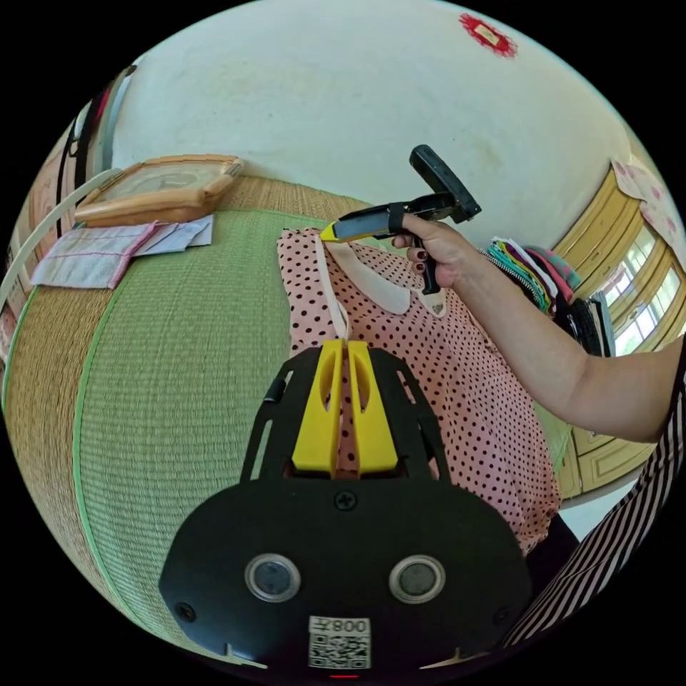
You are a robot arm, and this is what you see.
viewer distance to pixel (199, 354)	237 mm
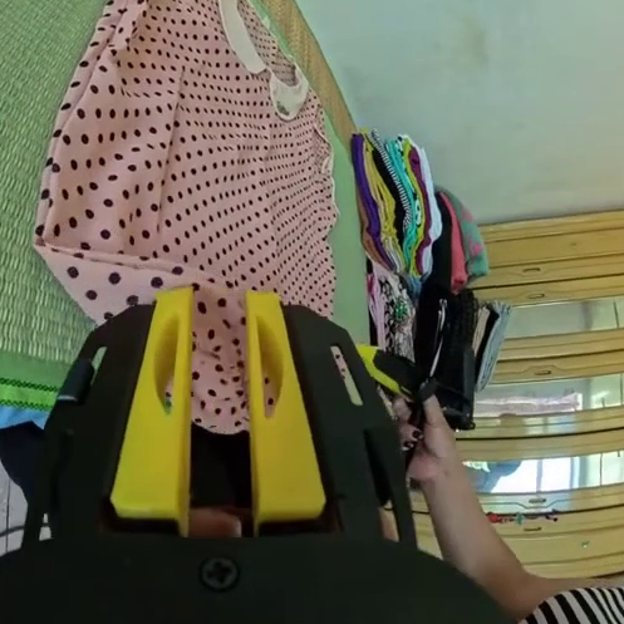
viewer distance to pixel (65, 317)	221 mm
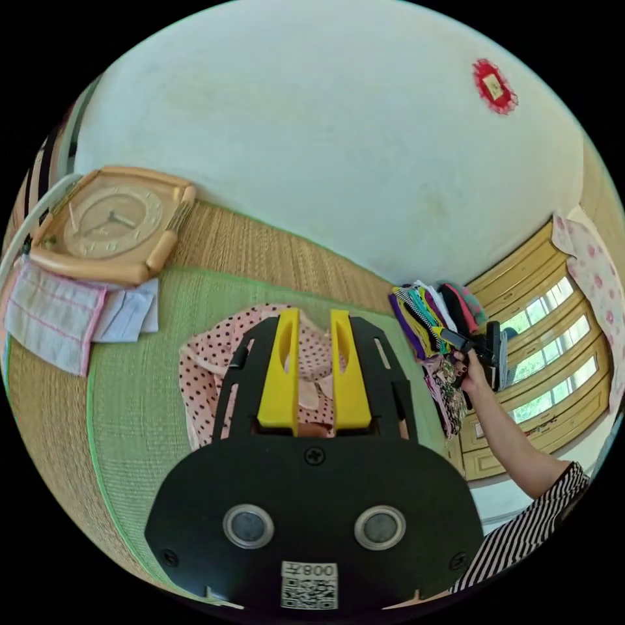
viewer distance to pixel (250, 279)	562 mm
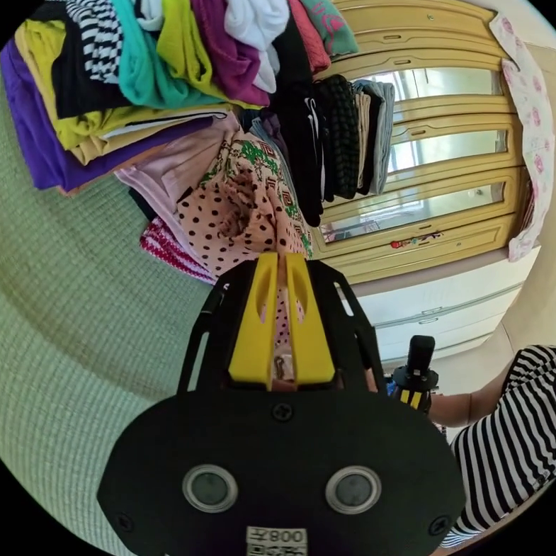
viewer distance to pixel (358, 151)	729 mm
